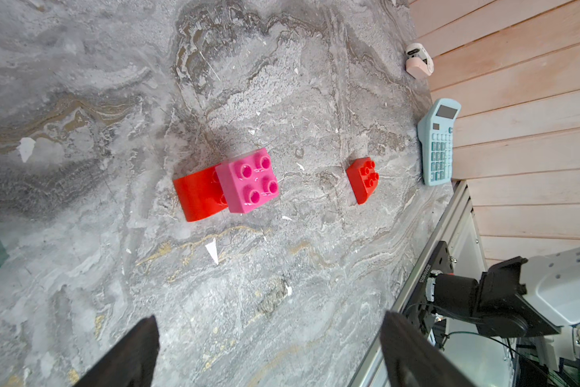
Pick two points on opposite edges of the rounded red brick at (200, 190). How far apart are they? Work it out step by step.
Actual span: about 3.1 cm
Opposite edges: (194, 172), (209, 216)
Apparent span = sqrt((209 - 194)^2 + (216 - 172)^2) = 46 px
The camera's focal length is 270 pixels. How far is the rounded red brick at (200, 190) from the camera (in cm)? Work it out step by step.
Depth = focal length * actual span / apparent span = 270 * 3.1 / 46 = 18.2 cm
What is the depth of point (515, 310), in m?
0.350
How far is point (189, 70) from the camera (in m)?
0.213
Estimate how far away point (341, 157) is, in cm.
32.9
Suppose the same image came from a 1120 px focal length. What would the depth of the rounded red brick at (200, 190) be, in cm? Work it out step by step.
Depth = focal length * actual span / apparent span = 1120 * 3.1 / 46 = 75.5 cm
